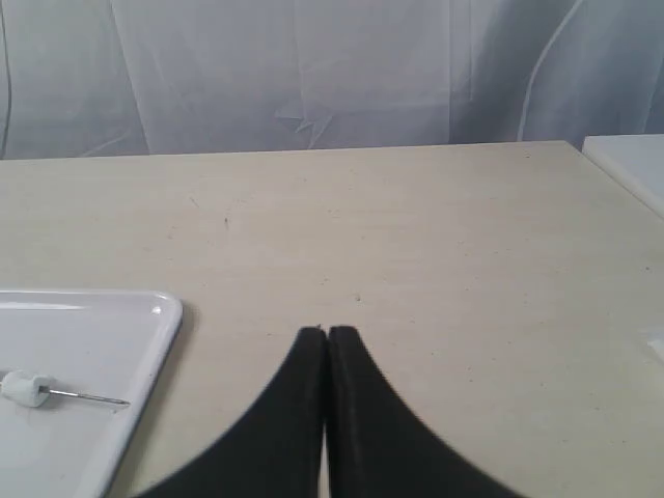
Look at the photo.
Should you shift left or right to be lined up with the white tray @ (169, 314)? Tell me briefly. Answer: Left, judging by the image.
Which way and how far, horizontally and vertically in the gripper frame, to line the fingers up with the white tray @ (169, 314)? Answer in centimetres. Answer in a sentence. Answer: Shift 12.1 centimeters to the left and 13.1 centimeters down.
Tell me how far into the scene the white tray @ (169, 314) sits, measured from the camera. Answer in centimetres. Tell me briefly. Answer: 39.8 centimeters from the camera.
